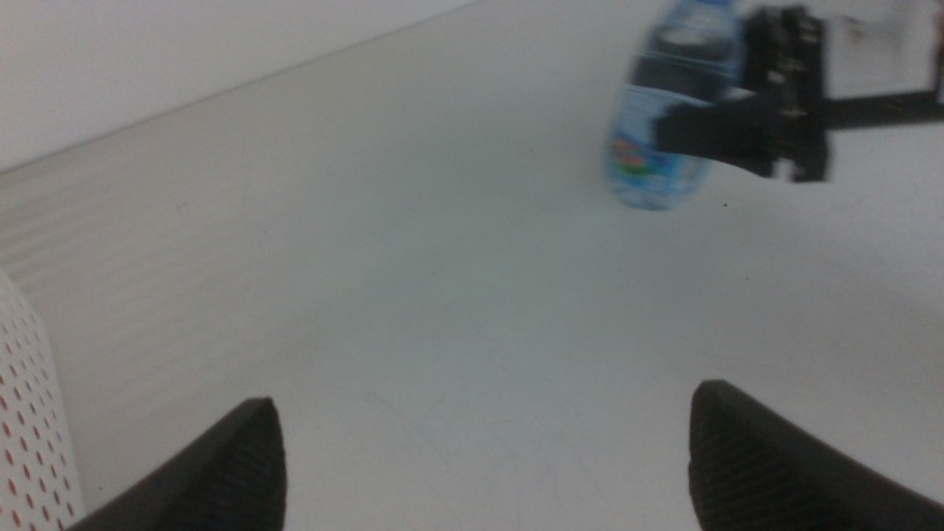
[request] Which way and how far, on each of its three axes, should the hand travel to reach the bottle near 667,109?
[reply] right by 109 mm, up by 18 mm, forward by 292 mm
